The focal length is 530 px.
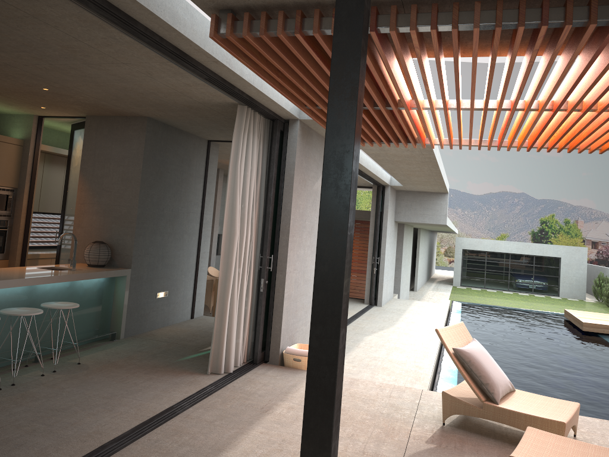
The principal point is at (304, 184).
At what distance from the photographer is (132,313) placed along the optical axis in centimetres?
702

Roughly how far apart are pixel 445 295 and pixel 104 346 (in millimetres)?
20006

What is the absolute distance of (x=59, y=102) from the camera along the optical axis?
665cm

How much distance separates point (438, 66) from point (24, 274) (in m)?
4.74

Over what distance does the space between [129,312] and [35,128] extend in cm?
310

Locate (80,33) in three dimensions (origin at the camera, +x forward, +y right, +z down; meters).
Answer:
(3.95, -1.68, -1.14)

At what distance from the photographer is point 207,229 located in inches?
352

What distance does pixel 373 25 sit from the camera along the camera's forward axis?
295 centimetres

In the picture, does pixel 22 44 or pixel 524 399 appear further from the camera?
pixel 524 399

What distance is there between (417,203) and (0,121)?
1104cm

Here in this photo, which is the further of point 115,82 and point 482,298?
point 482,298

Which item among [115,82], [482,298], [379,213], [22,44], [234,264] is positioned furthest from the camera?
[482,298]

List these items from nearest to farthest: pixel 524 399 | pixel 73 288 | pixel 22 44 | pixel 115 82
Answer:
pixel 22 44
pixel 524 399
pixel 115 82
pixel 73 288

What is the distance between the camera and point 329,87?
84.9 inches

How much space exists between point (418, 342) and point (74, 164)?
22.1ft

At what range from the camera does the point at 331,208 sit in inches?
82.8

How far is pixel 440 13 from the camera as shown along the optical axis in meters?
2.89

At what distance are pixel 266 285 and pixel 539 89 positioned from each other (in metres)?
3.79

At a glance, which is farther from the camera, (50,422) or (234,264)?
(234,264)

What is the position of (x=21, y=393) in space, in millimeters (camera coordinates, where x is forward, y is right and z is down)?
(4569, -2464, 1818)

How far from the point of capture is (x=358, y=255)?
1881cm

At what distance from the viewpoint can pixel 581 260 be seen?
2813cm

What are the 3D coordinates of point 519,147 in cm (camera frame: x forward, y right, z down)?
(609, 249, -43)
